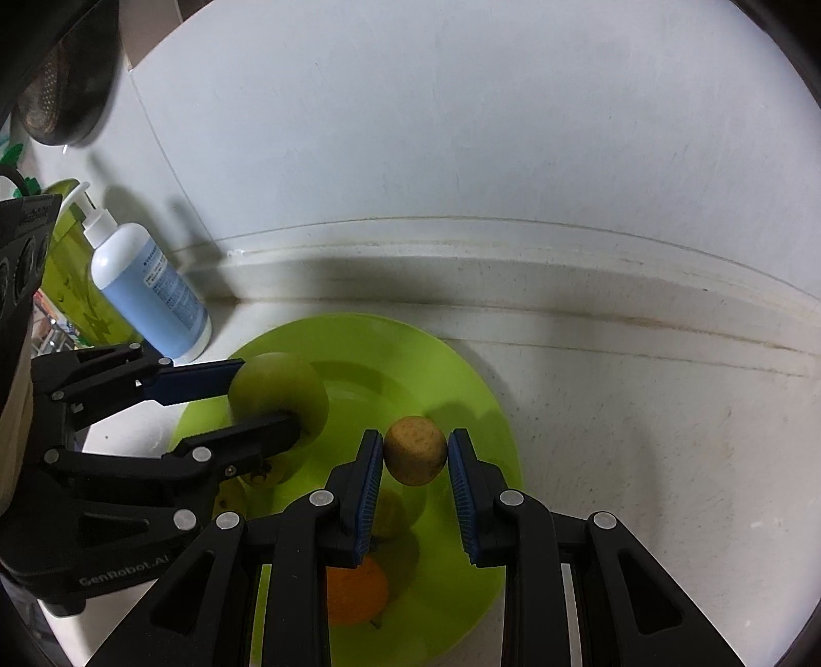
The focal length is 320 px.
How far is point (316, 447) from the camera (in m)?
0.170
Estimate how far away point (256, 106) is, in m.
0.126
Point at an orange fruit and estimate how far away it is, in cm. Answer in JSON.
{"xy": [359, 589], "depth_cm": 9.7}
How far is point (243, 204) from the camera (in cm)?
19.1
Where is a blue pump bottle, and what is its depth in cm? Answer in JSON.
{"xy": [149, 288], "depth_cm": 16.8}
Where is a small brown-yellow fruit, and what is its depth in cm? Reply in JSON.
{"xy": [416, 449], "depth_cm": 11.4}
